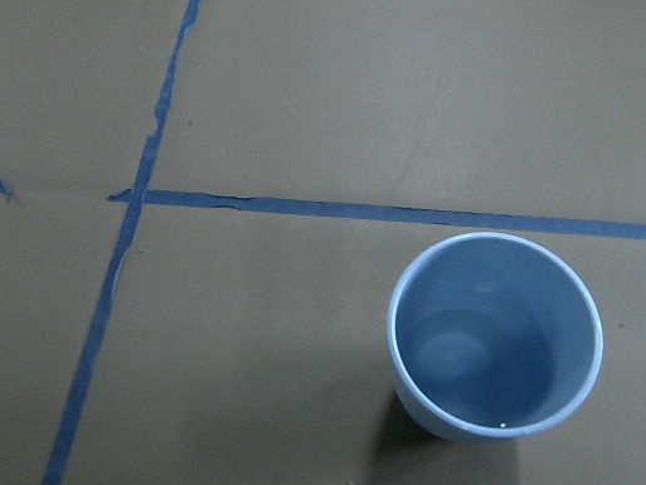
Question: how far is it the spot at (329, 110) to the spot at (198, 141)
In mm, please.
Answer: I'd say 89 mm.

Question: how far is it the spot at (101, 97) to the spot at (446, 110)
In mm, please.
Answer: I'd say 234 mm.

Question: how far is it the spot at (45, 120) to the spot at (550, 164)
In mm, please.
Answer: I'd say 333 mm.

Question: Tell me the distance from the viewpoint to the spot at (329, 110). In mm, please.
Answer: About 389 mm.

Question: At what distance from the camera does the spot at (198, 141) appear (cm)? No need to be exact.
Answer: Roughly 38 cm from the viewpoint.

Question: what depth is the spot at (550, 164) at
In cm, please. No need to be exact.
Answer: Around 36 cm.

